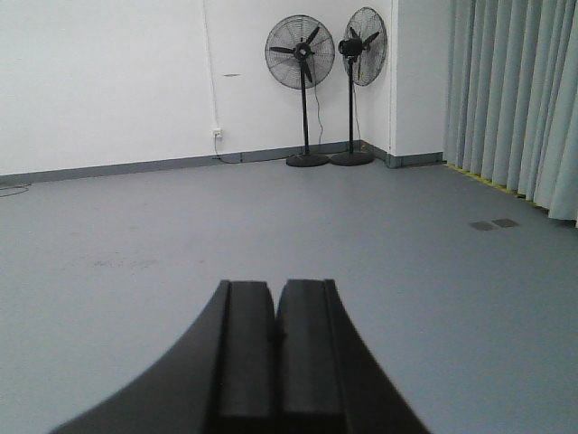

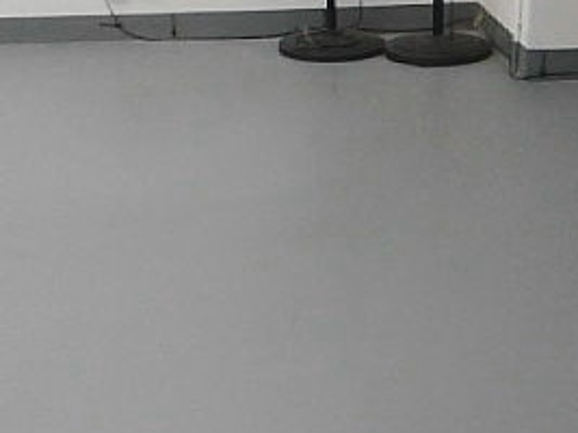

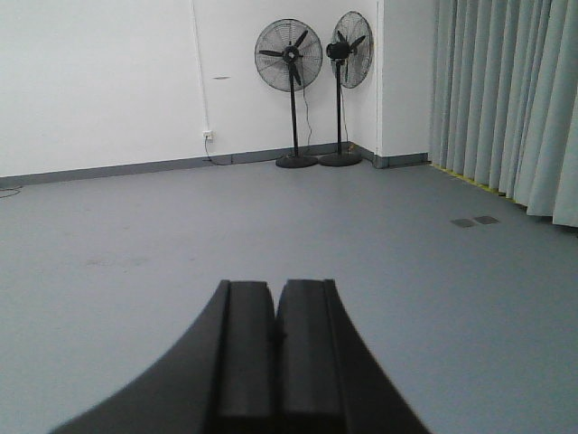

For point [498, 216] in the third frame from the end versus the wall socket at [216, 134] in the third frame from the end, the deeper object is the wall socket at [216, 134] in the third frame from the end.
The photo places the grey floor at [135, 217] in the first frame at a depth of 295 cm.
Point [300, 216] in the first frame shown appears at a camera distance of 278 cm.
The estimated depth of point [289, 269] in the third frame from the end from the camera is 213 cm.
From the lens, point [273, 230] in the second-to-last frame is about 249 cm away.
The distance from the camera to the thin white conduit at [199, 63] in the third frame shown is 392 cm.
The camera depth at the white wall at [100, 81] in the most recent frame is 384 cm.
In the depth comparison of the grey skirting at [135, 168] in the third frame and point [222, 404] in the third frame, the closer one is point [222, 404] in the third frame.
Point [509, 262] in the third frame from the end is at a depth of 205 cm.
